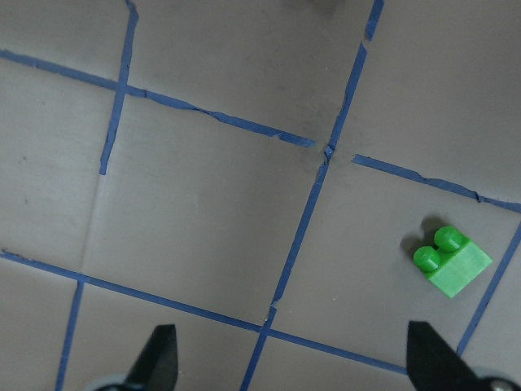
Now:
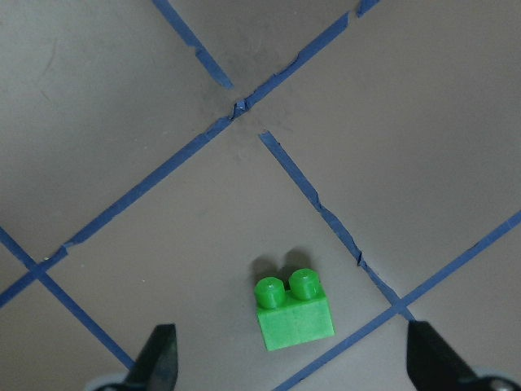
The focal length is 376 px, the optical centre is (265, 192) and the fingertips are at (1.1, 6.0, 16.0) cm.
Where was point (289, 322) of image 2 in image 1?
[454, 271]
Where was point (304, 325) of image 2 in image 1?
[466, 267]
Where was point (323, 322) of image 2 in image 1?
[479, 257]
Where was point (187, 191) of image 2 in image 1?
[327, 225]
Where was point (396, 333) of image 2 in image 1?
out of view
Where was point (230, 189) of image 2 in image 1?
[354, 206]
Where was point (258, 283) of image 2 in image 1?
[414, 257]
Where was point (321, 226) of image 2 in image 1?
[434, 191]
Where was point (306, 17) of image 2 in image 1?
[335, 66]
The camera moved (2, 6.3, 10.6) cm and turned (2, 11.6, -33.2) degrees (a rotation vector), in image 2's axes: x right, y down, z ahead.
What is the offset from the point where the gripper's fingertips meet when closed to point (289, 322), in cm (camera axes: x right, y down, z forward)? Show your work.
In image 1: (454, 271)
Lens distortion: small
Corrected for the turn = (454, 271) rotated by (-2, -11.6, 33.2) degrees = (300, 345)
Shift in y = 345 - 322 = 23 px
Pixels from centre = 345 - 192 = 153 px
Depth = (focal length · move down - pixels from centre · move ahead) / shift = (376 · 6.3 - 153 · 10.6) / 23 = (2368.8 - 1621.8) / 23 = 747 / 23 = 32.5 cm
Right of the camera = (x - centre x) · depth / focal length = (289 - 265) · 32.5 / 376 = 2.1 cm
Down from the camera = (y - centre y) · depth / focal length = (322 - 192) · 32.5 / 376 = 11.2 cm
From the fingertips = (right, down, depth) - fingertips = (2.1, 11.2, 32.5) - (1.1, 6.0, 16.0) = (1.0, 5.2, 16.5) cm
Between the fingers? no
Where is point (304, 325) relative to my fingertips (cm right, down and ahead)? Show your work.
In image 1: (466, 267)
Lens distortion: small
Corrected for the turn = (466, 267) rotated by (-2, -11.6, 33.2) degrees = (311, 347)
Shift in y = 347 - 325 = 22 px
Pixels from centre = 347 - 192 = 155 px
Depth = (focal length · move down - pixels from centre · move ahead) / shift = (376 · 6.3 - 155 · 10.6) / 22 = (2368.8 - 1643) / 22 = 725.8 / 22 = 33.0 cm
Right of the camera = (x - centre x) · depth / focal length = (304 - 265) · 33.0 / 376 = 3.4 cm
Down from the camera = (y - centre y) · depth / focal length = (325 - 192) · 33.0 / 376 = 11.7 cm
From the fingertips = (right, down, depth) - fingertips = (3.4, 11.7, 33.0) - (1.1, 6.0, 16.0) = (2.3, 5.7, 17.0) cm
Between the fingers? no
